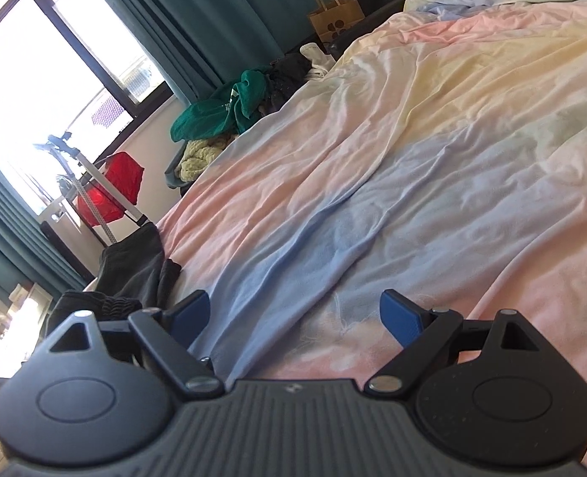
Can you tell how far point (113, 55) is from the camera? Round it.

about 141 cm

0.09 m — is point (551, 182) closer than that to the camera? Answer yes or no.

no

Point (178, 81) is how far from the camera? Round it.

about 145 cm

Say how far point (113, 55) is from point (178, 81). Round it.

about 53 cm

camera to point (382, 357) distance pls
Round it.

about 21 cm

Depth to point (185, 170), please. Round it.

about 145 cm

